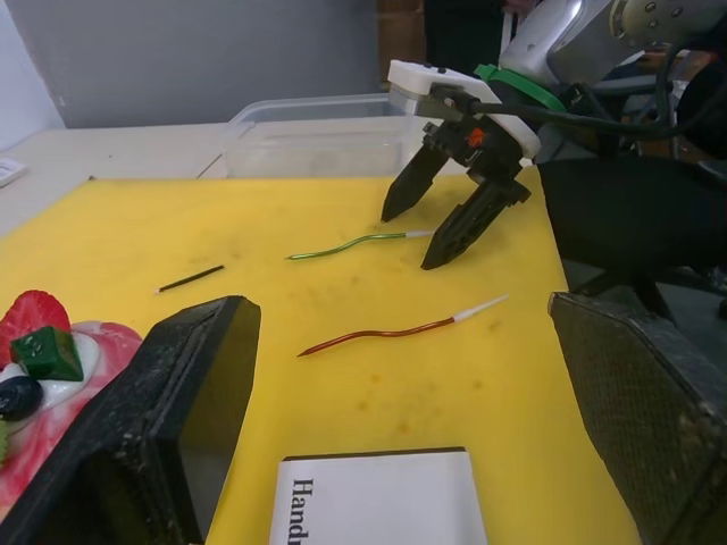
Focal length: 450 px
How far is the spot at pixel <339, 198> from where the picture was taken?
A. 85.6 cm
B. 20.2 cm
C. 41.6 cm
C.
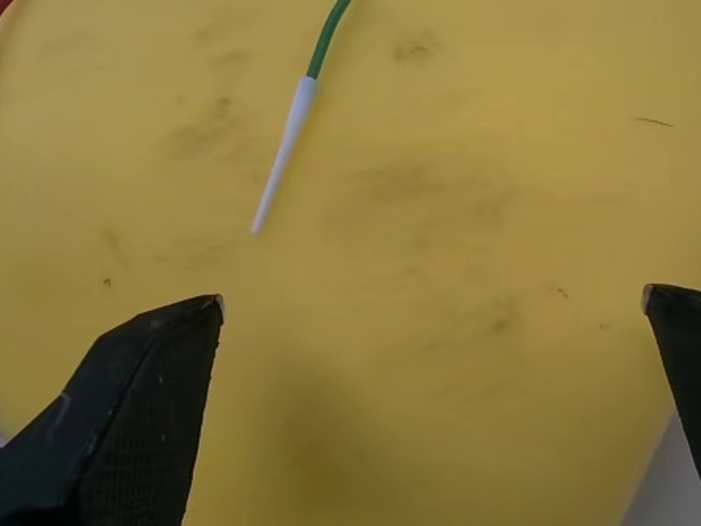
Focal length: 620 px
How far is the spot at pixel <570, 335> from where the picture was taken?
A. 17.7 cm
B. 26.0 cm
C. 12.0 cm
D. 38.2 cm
C.
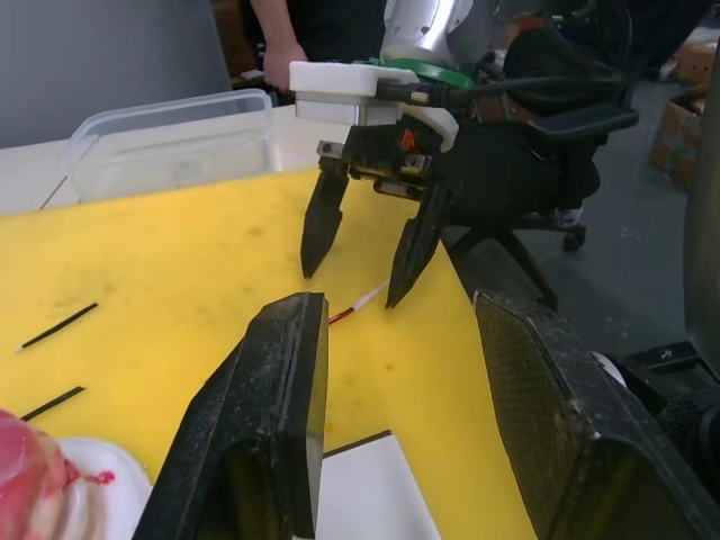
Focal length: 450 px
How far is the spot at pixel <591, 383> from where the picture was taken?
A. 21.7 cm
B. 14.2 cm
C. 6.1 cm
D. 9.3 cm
C.
